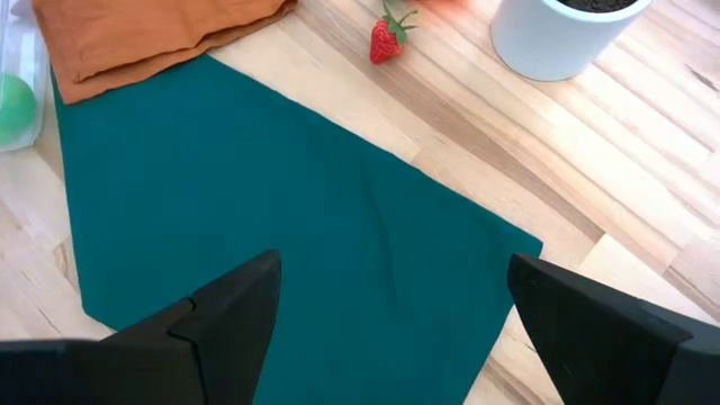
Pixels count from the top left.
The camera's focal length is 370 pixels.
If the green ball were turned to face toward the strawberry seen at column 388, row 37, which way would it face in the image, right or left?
Right.
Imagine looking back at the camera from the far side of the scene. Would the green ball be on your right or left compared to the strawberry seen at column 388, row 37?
Right.
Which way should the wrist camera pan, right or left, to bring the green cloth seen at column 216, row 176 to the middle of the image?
Left.
